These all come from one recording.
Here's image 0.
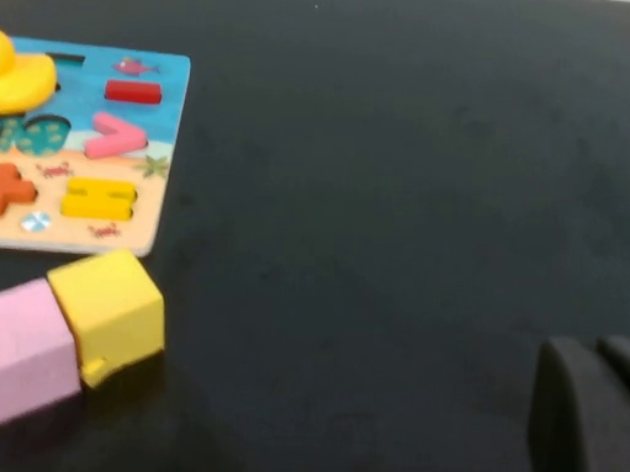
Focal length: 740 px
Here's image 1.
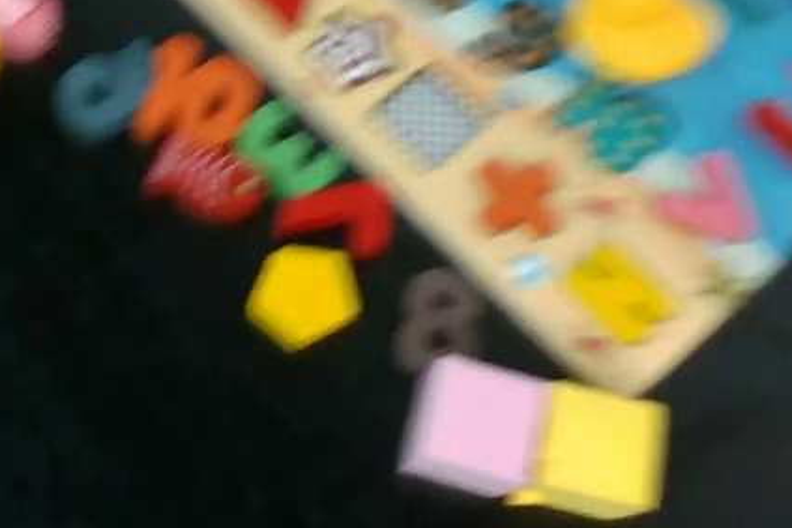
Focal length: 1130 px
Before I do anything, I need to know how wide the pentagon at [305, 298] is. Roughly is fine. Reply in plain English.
The pentagon at [305, 298]: about 4 cm.
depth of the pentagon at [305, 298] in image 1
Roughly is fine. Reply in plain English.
40 cm, roughly.
